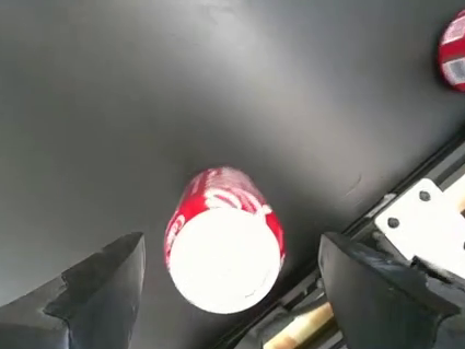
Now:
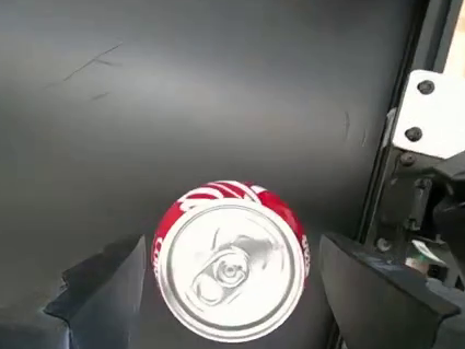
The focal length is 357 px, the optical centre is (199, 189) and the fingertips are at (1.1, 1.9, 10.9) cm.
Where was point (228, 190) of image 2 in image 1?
[246, 204]
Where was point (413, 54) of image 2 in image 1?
[436, 163]
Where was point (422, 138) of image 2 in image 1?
[396, 229]
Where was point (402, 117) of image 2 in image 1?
[394, 206]
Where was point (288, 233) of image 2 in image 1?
[275, 249]
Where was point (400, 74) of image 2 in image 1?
[416, 172]
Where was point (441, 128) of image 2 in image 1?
[413, 230]
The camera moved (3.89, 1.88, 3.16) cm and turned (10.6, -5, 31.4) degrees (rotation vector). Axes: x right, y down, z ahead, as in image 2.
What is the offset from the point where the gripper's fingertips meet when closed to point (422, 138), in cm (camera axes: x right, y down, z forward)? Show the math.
In image 1: (396, 229)
Lens distortion: small
With the camera's turn undone = (396, 229) rotated by (-10.6, 5, -31.4) degrees = (449, 172)
Disparity in y = 172 − 138 = 34 px
Pixels from centre = 172 − 189 = -17 px
Depth = (focal length × move down − pixels from centre × move ahead) ÷ disparity = (357 × 1.88 − (-17) × 3.16) ÷ 34 = (671.16 − (-53.72)) ÷ 34 = 724.88 ÷ 34 = 21.3 cm
Right of the camera ≈ 13.5 cm
Down from the camera ≈ -3.1 cm
From the fingertips = (right, down, depth) − fingertips = (13.5, -3.1, 21.3) − (1.1, 1.9, 10.9) = (12.4, -5.0, 10.4) cm
Would closing now pinch that exact spot? no
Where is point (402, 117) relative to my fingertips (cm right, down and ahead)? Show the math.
In image 1: (394, 206)
Lens distortion: small
With the camera's turn undone = (394, 206) rotated by (-10.6, 5, -31.4) degrees = (432, 153)
Disparity in y = 153 − 117 = 36 px
Pixels from centre = 153 − 189 = -36 px
Depth = (focal length × move down − pixels from centre × move ahead) ÷ disparity = (357 × 1.88 − (-36) × 3.16) ÷ 36 = (671.16 − (-113.76)) ÷ 36 = 784.92 ÷ 36 = 21.8 cm
Right of the camera = (x − centre x) × depth ÷ focal length = (402 − 199) × 21.8 ÷ 357 = 12.4 cm
Down from the camera = (y − centre y) × depth ÷ focal length = (117 − 189) × 21.8 ÷ 357 = -4.4 cm
From the fingertips = (right, down, depth) − fingertips = (12.4, -4.4, 21.8) − (1.1, 1.9, 10.9) = (11.3, -6.3, 10.9) cm
Would closing now pinch that exact spot? no
